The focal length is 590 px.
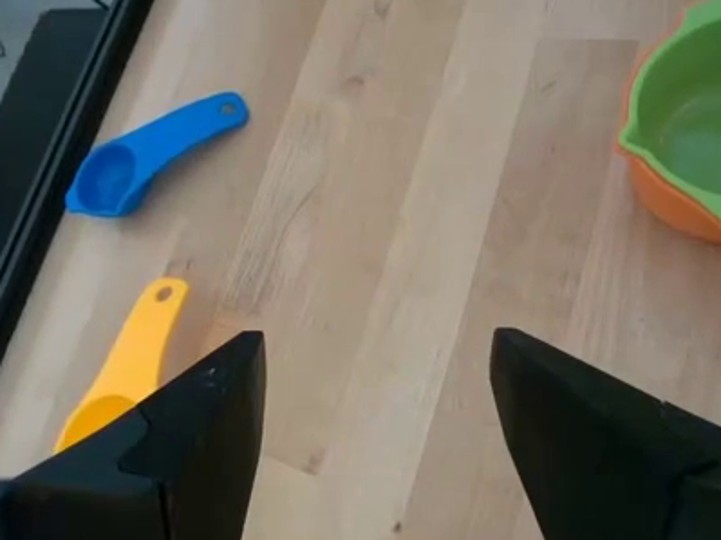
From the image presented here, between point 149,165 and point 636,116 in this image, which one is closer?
point 636,116

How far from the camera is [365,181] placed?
1.087 feet

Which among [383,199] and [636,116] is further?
[383,199]

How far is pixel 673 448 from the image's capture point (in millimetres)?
65

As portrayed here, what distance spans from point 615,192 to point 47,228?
0.372 metres

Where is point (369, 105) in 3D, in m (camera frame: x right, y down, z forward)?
(0.005, -0.097, 0.345)

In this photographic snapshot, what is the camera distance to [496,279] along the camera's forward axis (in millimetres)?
290

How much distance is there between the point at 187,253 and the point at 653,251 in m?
0.260

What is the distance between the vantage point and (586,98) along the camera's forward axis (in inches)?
11.70

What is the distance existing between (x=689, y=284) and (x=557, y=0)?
0.547 ft

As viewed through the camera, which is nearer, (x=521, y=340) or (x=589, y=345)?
(x=521, y=340)

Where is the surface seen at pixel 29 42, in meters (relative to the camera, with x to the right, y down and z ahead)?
(-1.234, -0.849, 2.089)

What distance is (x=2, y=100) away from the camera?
2.049 meters

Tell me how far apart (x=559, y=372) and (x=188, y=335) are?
0.295m

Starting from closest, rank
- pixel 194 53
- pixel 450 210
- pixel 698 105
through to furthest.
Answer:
pixel 698 105, pixel 450 210, pixel 194 53

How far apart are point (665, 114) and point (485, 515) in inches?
7.52

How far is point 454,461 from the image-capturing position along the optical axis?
10.77 inches

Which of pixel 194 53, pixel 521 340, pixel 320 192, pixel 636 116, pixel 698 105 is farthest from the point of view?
pixel 194 53

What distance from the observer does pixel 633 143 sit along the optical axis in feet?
0.753

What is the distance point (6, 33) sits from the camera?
2.175 meters

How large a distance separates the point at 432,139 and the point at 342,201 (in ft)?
0.199

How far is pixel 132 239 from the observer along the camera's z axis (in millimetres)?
388

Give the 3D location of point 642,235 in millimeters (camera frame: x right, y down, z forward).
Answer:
(127, -16, 270)
